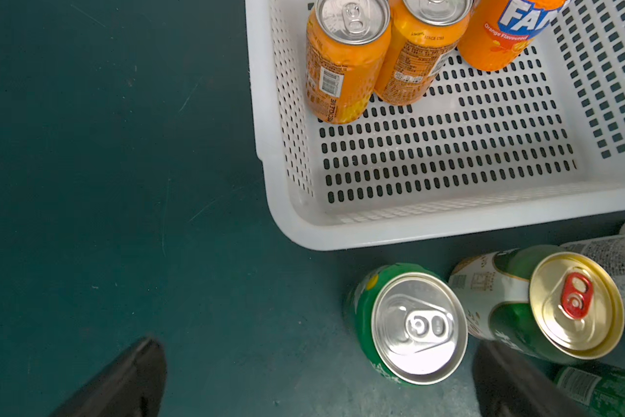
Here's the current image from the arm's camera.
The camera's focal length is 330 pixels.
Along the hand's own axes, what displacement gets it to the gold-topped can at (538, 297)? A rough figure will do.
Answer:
Right: 13 cm; down: 6 cm; forward: 8 cm
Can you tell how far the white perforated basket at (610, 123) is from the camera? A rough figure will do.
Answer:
About 31 cm
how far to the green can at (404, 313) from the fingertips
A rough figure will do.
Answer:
About 11 cm
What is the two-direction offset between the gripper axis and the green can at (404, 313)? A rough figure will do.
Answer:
Right: 5 cm; down: 6 cm
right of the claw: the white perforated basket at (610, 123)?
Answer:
Yes
